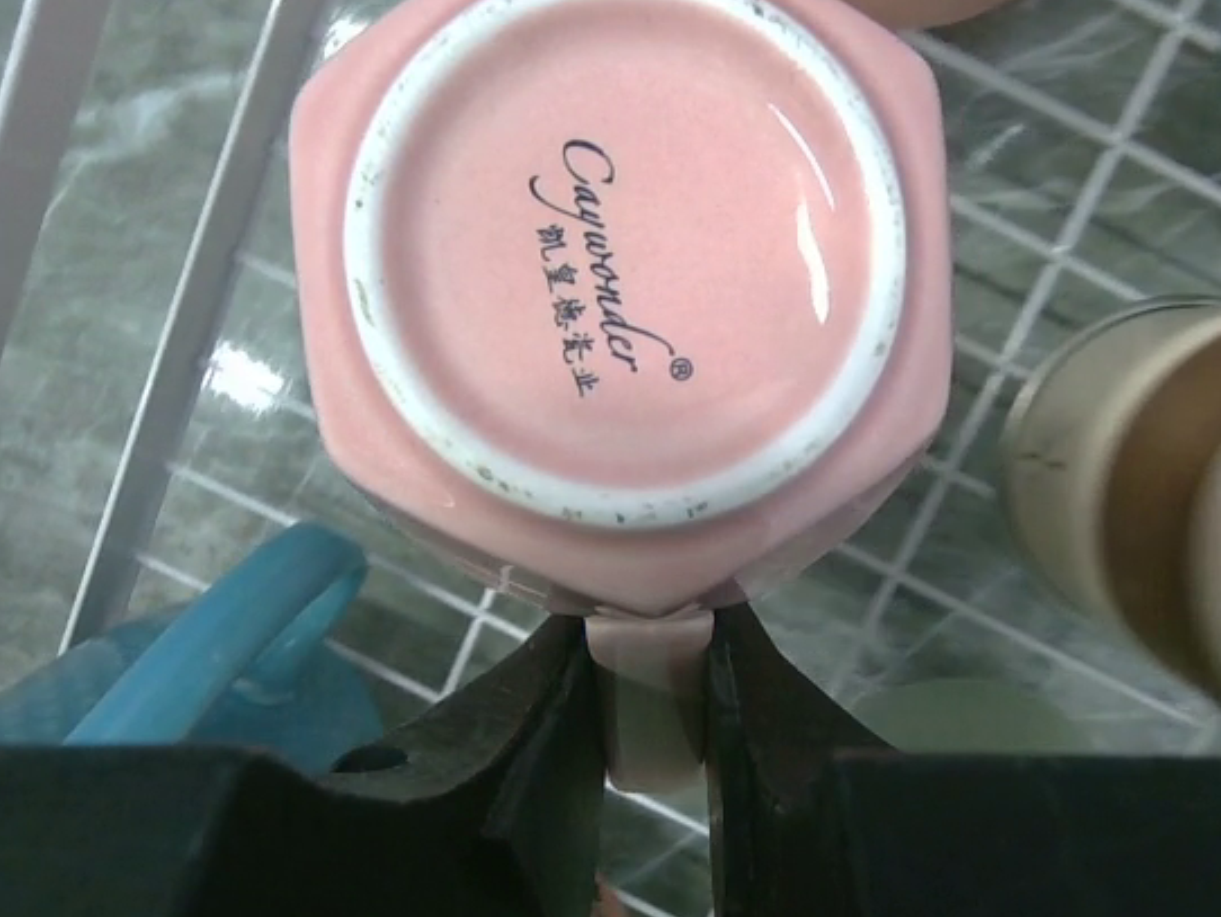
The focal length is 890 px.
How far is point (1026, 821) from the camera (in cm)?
3.2
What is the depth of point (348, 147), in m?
0.081
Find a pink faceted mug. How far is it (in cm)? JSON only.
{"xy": [622, 257], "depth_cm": 8.0}
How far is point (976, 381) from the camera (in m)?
0.240
